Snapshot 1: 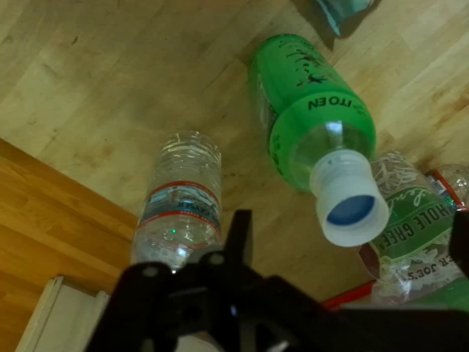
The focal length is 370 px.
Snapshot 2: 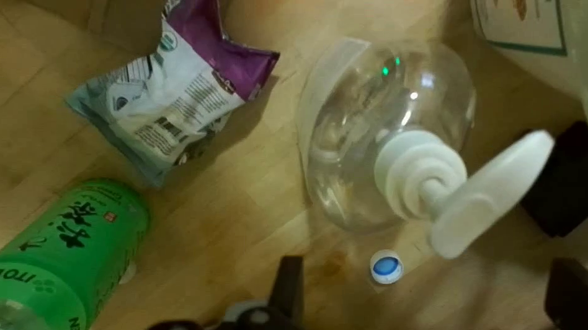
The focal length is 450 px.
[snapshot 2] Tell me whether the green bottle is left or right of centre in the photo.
left
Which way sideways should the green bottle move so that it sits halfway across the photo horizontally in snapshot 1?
left
